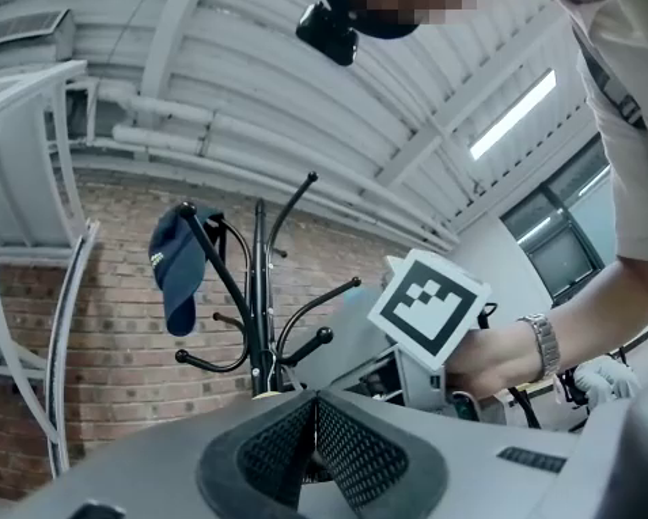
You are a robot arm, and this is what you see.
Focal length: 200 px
(1) delta depth the surface at column 220, row 353 vs the surface at column 265, row 363? [cm]
Solution: around 36.8 cm
(2) At what distance from the camera does the surface at column 348, row 151 appear? [cm]
Solution: around 167.8 cm
(3) How far from the surface at column 408, row 150 is the surface at column 348, row 151? [cm]
Solution: around 52.4 cm
(4) depth of the surface at column 155, row 366
[cm]
Solution: around 49.1 cm
(5) What's the distance to the surface at column 408, row 150 from the camera position? [cm]
Solution: around 167.6 cm
(6) What is the distance between the surface at column 265, row 363 and the surface at column 155, row 366, measured point to point? [cm]
Solution: around 53.9 cm
(7) What's the camera depth reading for the surface at column 347, row 338? [cm]
Solution: around 52.9 cm
